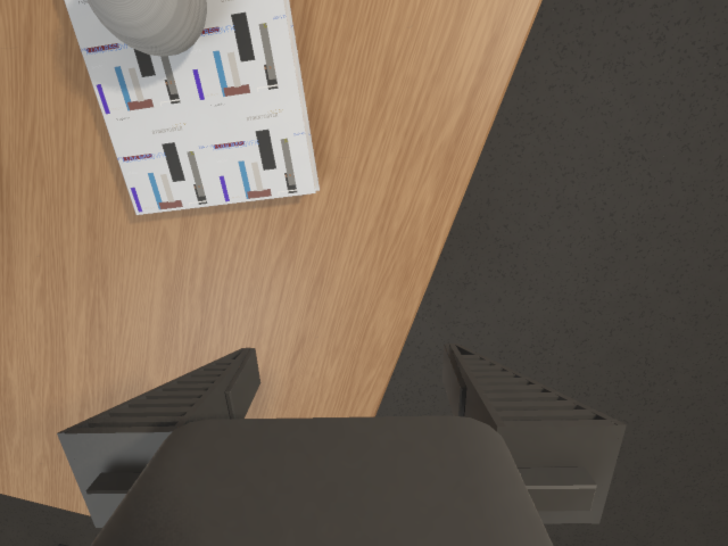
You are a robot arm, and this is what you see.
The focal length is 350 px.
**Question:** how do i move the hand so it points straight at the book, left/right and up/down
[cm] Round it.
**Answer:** 10 left, then 10 up

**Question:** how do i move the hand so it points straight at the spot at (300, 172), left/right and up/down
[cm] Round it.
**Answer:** 4 left, then 7 up

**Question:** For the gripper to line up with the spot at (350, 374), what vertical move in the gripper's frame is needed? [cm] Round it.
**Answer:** 11 down

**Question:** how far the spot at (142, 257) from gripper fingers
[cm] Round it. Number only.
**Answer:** 22

